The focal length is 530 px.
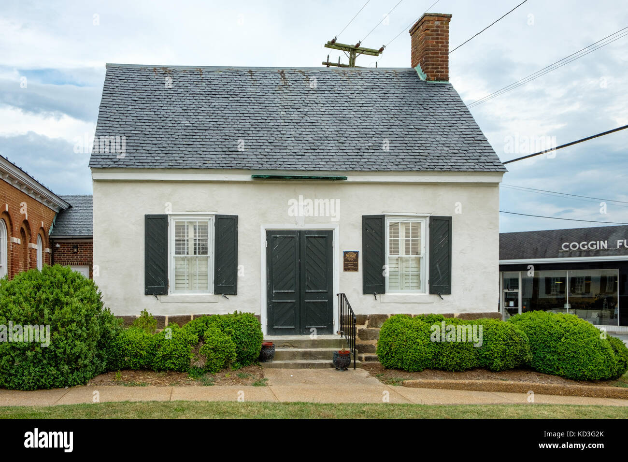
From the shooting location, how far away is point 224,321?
10055 millimetres

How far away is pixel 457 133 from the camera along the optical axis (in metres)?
13.1

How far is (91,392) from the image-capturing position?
8.10 metres

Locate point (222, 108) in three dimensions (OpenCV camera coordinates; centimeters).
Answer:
(-224, -301, 1308)

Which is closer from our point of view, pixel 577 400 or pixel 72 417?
pixel 72 417

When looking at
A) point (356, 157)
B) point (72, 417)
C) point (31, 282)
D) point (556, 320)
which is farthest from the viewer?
point (356, 157)

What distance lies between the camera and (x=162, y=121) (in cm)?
1252

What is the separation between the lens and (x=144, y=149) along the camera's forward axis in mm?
11688

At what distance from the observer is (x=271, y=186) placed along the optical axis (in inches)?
463

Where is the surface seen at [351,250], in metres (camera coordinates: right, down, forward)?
(0.84, 0.43, 11.84)

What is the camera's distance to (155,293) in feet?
36.7

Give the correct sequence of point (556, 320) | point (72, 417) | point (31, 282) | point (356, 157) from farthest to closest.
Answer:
1. point (356, 157)
2. point (556, 320)
3. point (31, 282)
4. point (72, 417)

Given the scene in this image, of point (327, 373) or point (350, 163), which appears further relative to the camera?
point (350, 163)

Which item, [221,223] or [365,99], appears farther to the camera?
[365,99]

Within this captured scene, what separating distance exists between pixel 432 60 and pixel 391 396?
9578 millimetres

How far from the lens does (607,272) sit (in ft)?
72.0

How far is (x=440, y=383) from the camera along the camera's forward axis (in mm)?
9125

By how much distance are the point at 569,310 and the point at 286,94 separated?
653 inches

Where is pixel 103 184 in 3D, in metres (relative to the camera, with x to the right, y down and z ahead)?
(-4.45, -0.97, 11.30)

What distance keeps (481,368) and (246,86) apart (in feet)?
28.9

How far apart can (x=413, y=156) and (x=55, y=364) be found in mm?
8323

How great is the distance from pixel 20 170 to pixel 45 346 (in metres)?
9.23

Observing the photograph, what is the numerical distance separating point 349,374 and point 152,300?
4.41 meters
